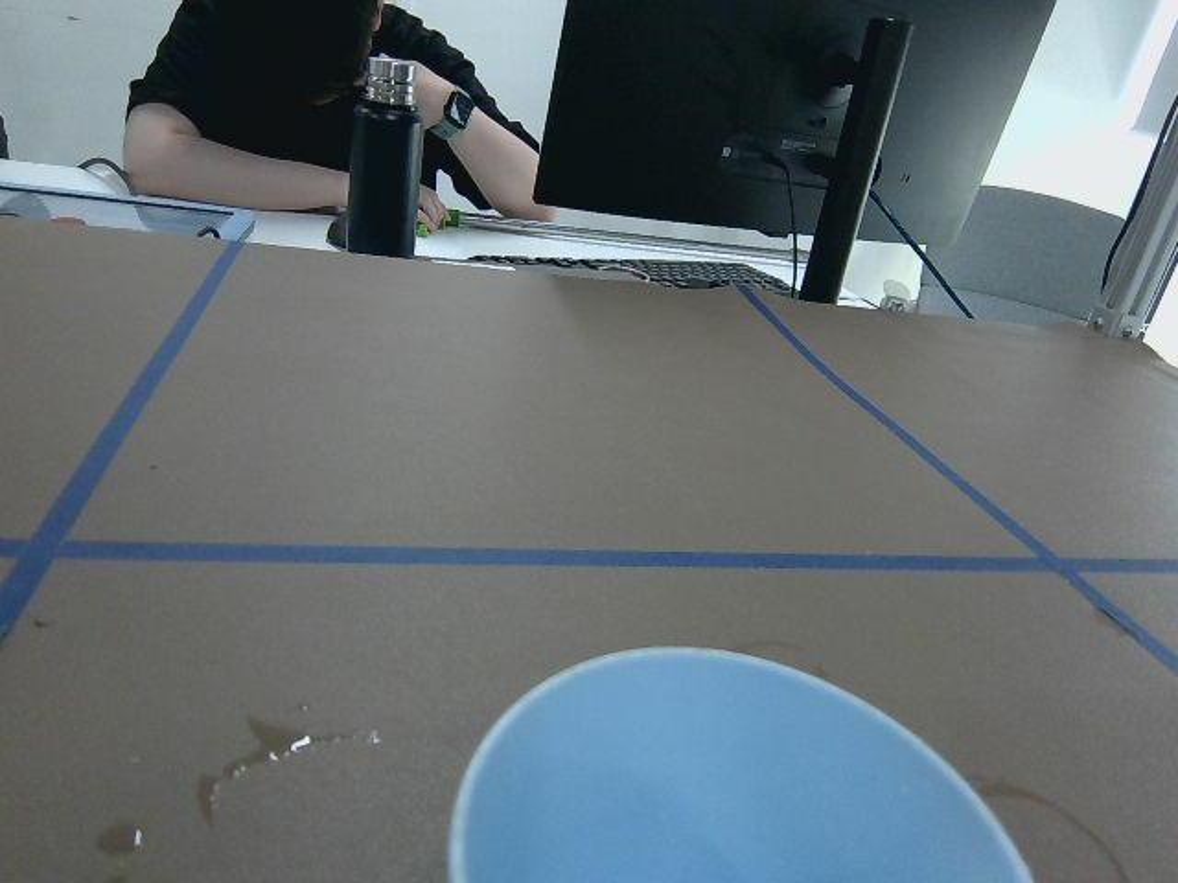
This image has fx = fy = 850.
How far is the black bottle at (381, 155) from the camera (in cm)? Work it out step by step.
Real span ≈ 6.6 cm
Edge pixels: (352, 153), (420, 158)
Span in pixels = sqrt((420 - 352)^2 + (158 - 153)^2) = 68 px
Depth = focal length * real span / span in pixels = 850 * 6.6 / 68 = 82.5 cm
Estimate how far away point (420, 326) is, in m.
0.53
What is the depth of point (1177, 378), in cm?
71.7
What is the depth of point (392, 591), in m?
0.28
